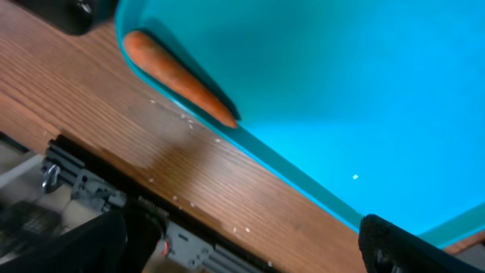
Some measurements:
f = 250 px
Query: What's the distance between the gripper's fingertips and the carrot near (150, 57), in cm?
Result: 17.7 centimetres away.
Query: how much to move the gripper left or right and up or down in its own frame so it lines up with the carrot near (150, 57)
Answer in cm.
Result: You'd move 8.0 centimetres left and 4.1 centimetres up.
